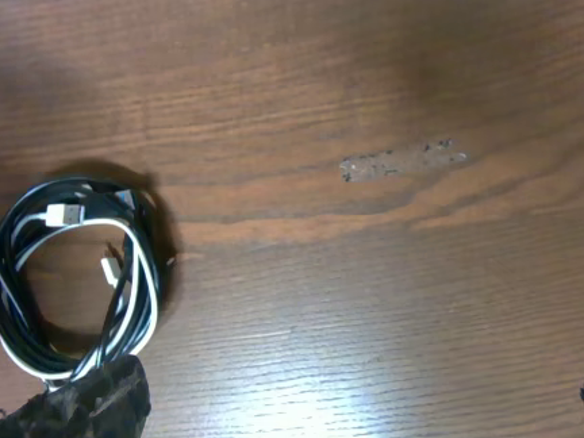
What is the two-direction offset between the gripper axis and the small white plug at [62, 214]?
left by 18.9 centimeters, down by 2.9 centimeters
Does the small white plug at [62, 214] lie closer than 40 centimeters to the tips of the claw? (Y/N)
Y
